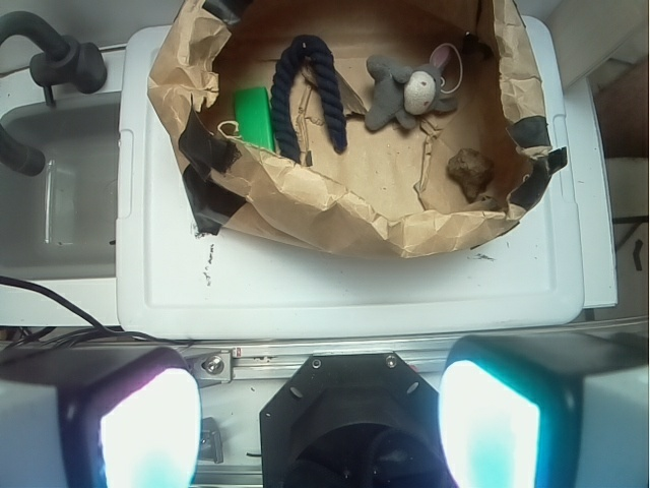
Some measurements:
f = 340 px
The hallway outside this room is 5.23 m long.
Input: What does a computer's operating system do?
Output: It manages the computer's hardware and lets other programs run on it.
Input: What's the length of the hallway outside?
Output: The hallway outside is 5.23 m long.
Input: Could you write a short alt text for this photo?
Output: An overhead view of a crumpled brown paper bag holding a plush toy and other small items on a white surface beside a sink.
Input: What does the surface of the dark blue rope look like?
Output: It has a twisted texture with ridges winding along its length.
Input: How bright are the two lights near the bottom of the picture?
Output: Very bright and overexposed
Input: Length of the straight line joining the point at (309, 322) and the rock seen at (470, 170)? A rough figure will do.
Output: about 18 centimeters
